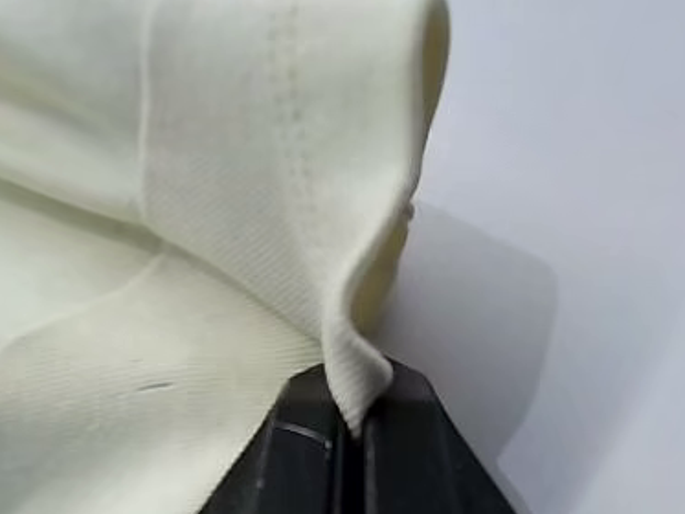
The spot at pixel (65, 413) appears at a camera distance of 9.0 centimetres.
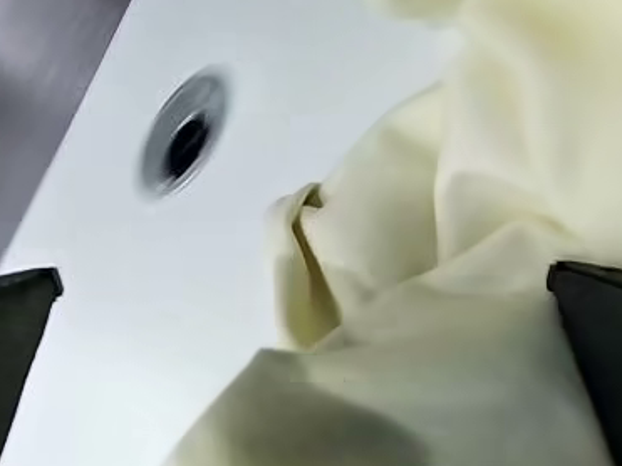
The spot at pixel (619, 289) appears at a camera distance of 6.7 centimetres.
